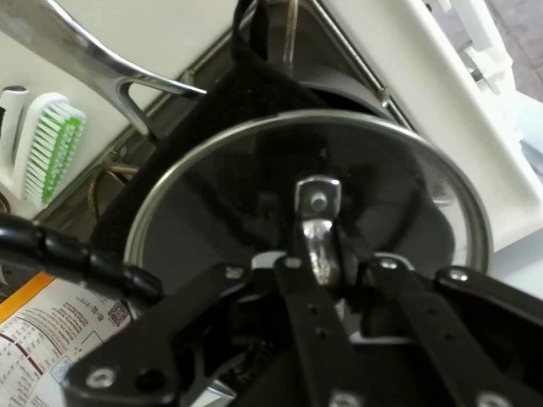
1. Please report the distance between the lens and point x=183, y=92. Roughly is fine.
Approx. 22 centimetres.
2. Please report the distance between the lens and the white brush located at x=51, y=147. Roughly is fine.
Approx. 32 centimetres.
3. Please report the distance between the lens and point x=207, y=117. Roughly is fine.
Approx. 20 centimetres.
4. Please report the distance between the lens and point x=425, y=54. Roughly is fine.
Approx. 32 centimetres.
